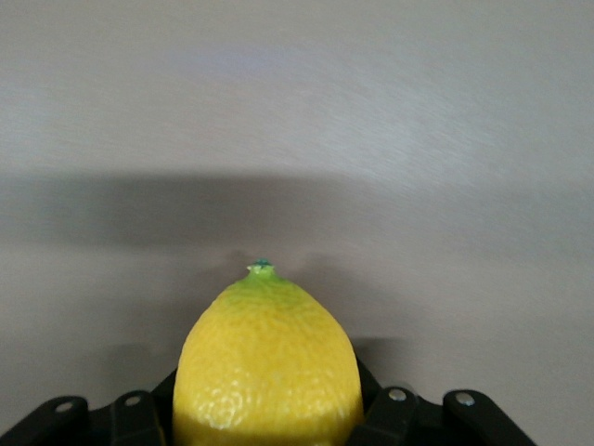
Relative to the camera, the lemon at (267, 367) sits at a depth of 3.8in.
Relative to the camera, pixel (49, 180) sits at a depth of 5.6in.
Pixel (263, 98) has a depth from the camera of 5.5in.
